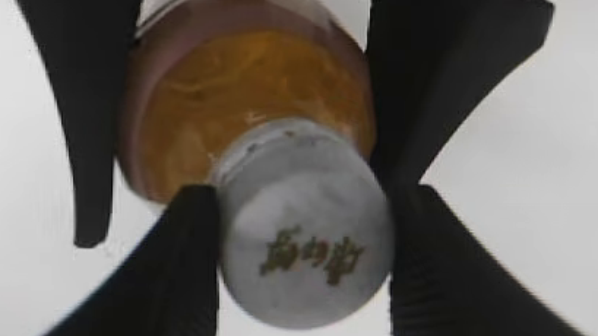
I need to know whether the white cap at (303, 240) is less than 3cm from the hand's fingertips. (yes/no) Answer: Yes.
